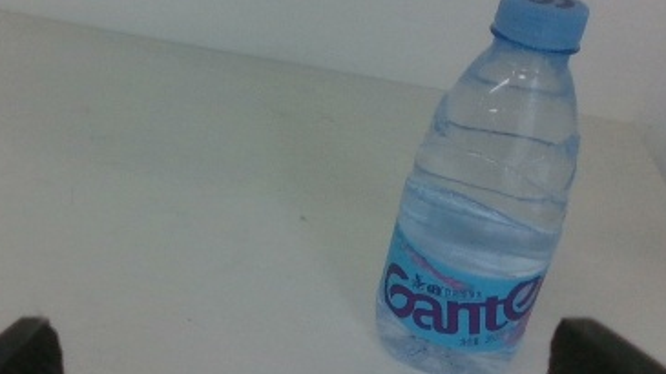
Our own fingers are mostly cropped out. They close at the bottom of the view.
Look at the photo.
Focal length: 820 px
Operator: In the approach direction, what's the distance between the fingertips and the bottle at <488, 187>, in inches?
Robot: 7.5 inches
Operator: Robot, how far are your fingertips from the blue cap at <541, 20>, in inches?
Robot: 8.2 inches
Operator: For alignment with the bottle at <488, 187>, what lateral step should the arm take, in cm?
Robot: right 7.7 centimeters
